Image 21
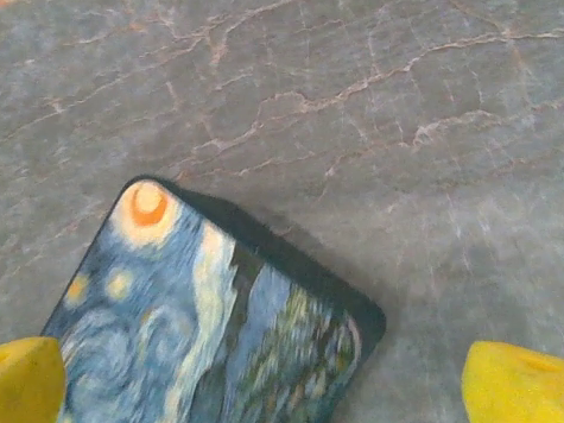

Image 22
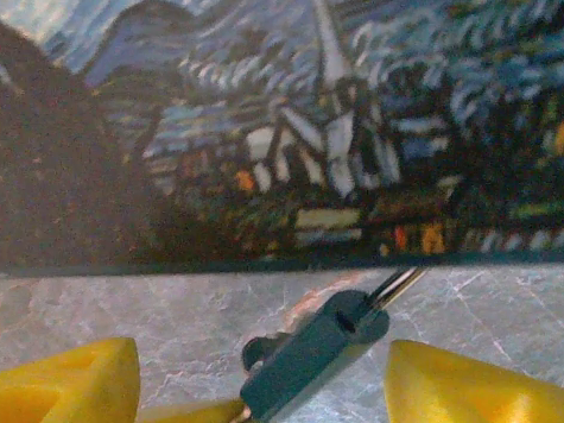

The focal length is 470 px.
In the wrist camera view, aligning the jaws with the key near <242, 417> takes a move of 4 mm left and 12 mm down.
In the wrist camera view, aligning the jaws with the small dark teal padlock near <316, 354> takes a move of 9 mm right and 10 mm up.
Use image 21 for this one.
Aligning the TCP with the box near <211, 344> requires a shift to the left.
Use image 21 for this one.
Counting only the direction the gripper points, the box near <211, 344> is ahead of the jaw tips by 72 mm.
